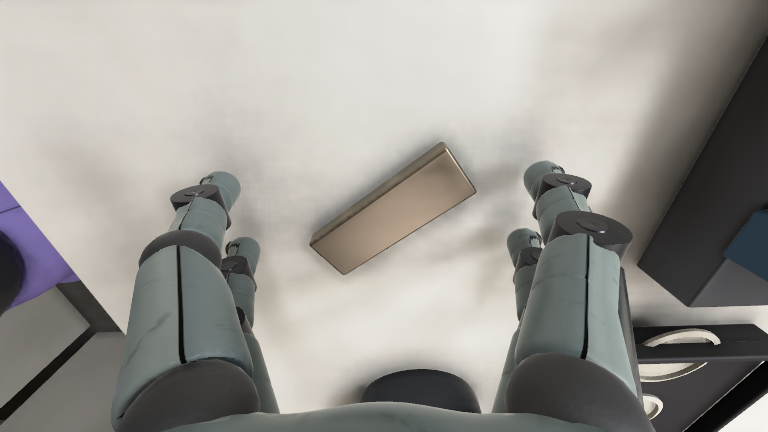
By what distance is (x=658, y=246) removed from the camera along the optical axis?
15.7 cm

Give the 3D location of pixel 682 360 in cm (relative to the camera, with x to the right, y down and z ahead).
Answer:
(19.4, 9.4, 17.5)

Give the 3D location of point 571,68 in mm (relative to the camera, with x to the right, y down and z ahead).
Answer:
(81, -64, 116)

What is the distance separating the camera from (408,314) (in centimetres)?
19.5

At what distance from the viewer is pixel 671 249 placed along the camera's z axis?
150 millimetres

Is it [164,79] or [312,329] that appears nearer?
[164,79]

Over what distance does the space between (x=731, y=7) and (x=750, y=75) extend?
0.03 meters

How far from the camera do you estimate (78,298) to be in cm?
121.5

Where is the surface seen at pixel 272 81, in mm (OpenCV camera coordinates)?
(-49, -59, 118)

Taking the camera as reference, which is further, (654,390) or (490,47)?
(654,390)

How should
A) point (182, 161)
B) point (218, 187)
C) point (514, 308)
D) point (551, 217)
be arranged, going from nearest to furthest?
point (551, 217)
point (218, 187)
point (182, 161)
point (514, 308)

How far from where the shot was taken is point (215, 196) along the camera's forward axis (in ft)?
0.33

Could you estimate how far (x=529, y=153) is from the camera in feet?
0.44

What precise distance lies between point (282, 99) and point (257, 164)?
36 mm

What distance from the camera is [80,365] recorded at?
1185mm

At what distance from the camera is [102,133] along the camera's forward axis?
0.422ft

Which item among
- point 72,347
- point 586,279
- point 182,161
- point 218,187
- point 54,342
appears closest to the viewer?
point 586,279

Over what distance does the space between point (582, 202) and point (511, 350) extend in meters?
0.06

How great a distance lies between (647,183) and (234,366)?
0.20m

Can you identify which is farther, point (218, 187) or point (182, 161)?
point (182, 161)

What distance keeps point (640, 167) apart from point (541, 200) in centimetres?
8.8

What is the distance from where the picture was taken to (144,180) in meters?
0.14

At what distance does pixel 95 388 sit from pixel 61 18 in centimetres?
164.0
